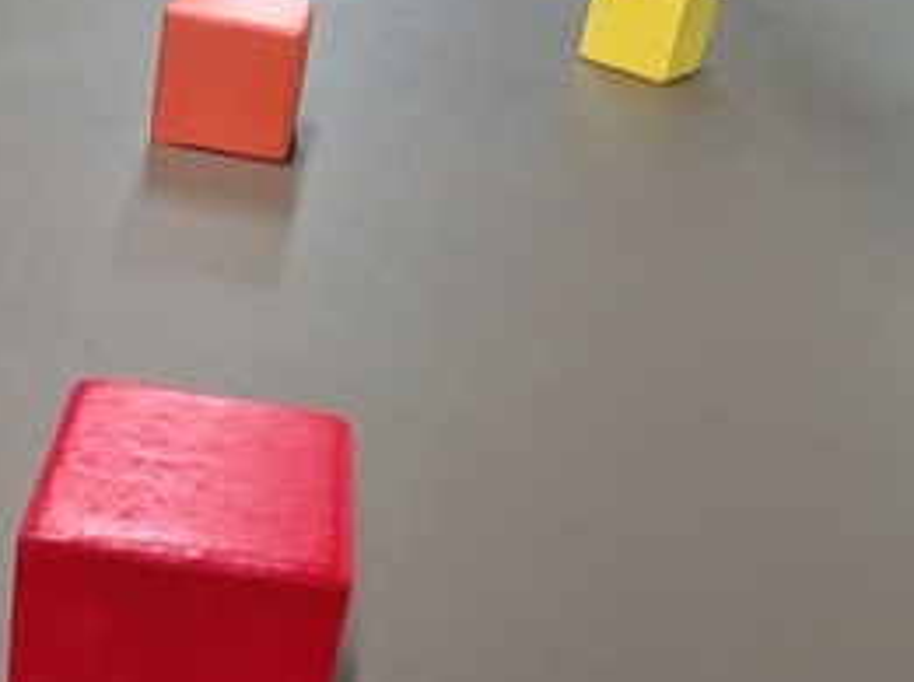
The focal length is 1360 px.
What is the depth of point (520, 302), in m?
0.415
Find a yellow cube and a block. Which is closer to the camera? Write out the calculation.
Yellow cube: pixel (653, 12), depth ≈ 66.9 cm
Block: pixel (187, 529), depth ≈ 20.6 cm
Depths: 20.6 < 66.9
Closer to the camera: block
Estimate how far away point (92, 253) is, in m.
0.395
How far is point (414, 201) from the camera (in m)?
0.477
